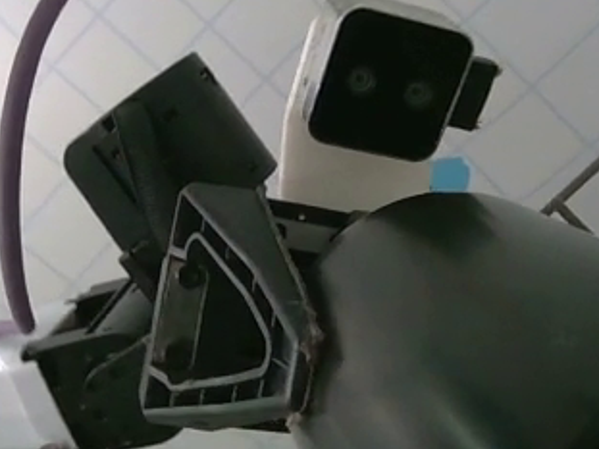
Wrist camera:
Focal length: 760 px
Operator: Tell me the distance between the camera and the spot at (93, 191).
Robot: 30.3 cm.
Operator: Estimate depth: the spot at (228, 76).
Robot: 68.1 cm.
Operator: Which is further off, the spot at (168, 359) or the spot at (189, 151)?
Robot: The spot at (189, 151).
